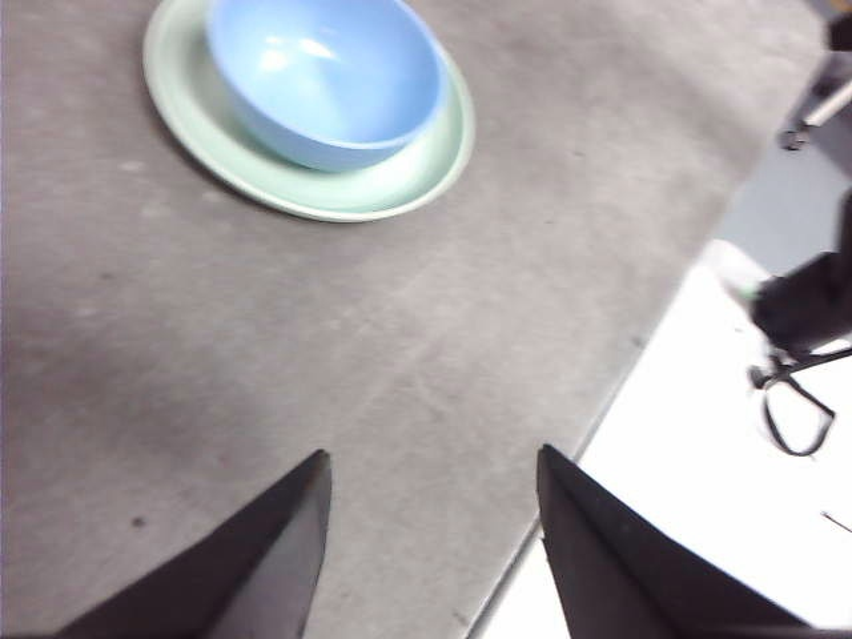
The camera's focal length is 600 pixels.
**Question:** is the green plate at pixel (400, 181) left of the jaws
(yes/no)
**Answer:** yes

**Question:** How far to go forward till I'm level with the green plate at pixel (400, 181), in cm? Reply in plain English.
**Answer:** Along the gripper's pointing direction, the green plate at pixel (400, 181) lies ahead of the fingertips by 29.9 cm.

